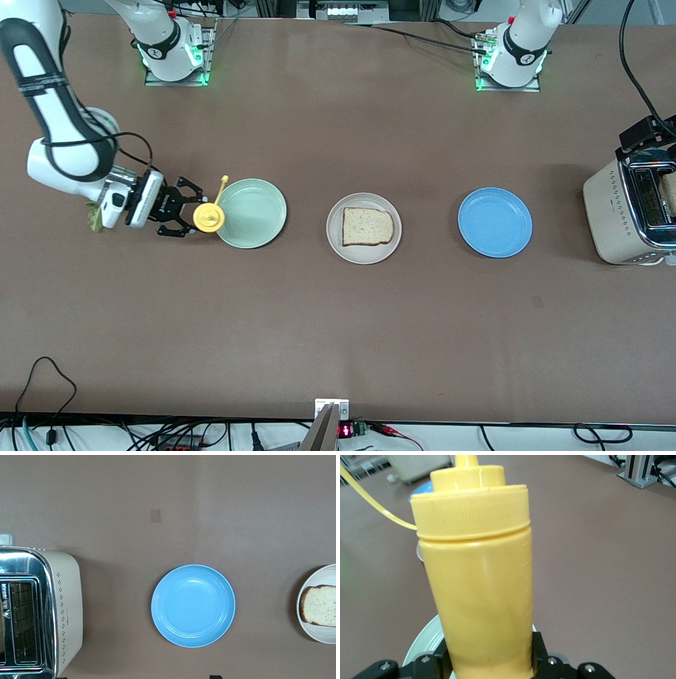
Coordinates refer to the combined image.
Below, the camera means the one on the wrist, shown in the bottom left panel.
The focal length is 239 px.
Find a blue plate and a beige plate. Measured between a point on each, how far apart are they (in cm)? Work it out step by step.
Blue plate: pixel (193, 605), depth ≈ 57.3 cm
Beige plate: pixel (320, 633), depth ≈ 58.6 cm
Offset in the image plane ≈ 32.7 cm
Depth offset = 58.6 - 57.3 = 1.3 cm
Straight-line distance = √(offset in the image plane² + depth offset²) = √(32.7² + 1.3²) = 32.7 cm
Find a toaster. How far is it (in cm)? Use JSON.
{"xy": [64, 608], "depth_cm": 42.9}
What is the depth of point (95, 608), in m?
0.571
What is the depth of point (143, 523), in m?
0.550
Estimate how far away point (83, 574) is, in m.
0.560
